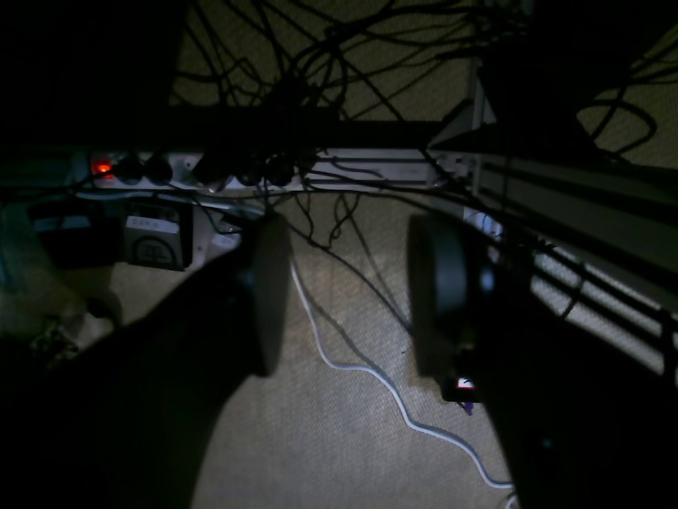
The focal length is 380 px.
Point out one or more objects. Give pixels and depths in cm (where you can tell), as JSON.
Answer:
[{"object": "red light", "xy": [102, 169], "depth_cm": 48.6}, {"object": "metal frame rail", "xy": [638, 233]}]

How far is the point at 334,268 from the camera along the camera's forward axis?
57.4 cm

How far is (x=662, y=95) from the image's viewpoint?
45.8 cm

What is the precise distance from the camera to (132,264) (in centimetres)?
56.7

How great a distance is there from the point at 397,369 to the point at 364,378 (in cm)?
5.7

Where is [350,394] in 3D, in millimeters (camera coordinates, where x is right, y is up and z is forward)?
(20, -231, 631)

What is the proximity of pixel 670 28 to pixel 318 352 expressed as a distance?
629 millimetres

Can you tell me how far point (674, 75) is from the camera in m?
0.450

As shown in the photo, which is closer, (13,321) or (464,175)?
(464,175)

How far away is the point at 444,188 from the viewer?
47.3cm

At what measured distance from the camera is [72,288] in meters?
0.601

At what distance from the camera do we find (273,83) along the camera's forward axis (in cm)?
49.5

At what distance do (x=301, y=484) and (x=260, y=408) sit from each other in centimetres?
17.3

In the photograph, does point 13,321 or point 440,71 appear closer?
point 440,71

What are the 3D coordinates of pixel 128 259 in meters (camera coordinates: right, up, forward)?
(-0.300, -0.008, 0.564)

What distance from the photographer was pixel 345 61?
18.76 inches

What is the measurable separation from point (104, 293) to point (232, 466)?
387 mm
